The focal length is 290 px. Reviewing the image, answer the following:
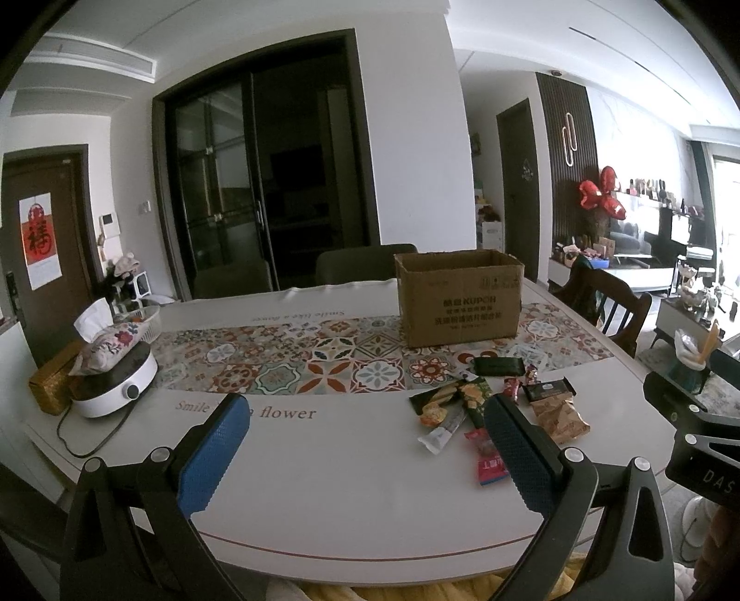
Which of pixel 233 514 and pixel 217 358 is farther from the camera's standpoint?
pixel 217 358

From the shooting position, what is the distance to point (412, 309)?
19.63 inches

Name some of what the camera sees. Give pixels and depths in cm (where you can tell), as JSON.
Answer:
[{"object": "white cooker", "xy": [115, 383]}, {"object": "patterned runner", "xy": [301, 361], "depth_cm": 53.8}, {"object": "floral tissue pouch", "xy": [108, 345]}]

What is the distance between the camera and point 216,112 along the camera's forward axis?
141.2 centimetres

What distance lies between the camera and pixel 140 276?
1.680m

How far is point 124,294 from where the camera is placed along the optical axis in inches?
63.71

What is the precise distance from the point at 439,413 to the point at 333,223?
1.658m

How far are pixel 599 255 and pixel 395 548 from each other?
2941 millimetres

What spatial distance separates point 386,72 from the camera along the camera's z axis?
1224 millimetres

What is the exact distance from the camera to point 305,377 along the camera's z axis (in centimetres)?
48.9

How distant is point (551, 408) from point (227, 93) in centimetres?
231.4

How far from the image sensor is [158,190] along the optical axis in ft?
4.997

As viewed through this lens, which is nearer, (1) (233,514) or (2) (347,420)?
(1) (233,514)

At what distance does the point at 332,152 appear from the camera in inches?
63.82

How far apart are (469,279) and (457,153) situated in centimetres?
135.3

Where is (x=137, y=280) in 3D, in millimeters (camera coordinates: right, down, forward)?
(-1765, -260, 1659)

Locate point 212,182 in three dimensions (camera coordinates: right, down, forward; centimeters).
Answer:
(-108.7, -92.4, 163.4)

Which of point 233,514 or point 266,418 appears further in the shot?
point 266,418
